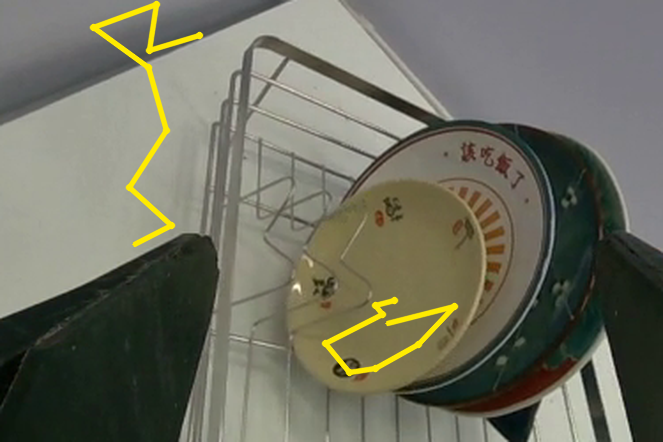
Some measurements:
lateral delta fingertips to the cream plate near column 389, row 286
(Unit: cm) left: 2.2 cm
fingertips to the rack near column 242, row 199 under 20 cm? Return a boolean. false
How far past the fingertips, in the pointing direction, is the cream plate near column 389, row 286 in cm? 14.8 cm
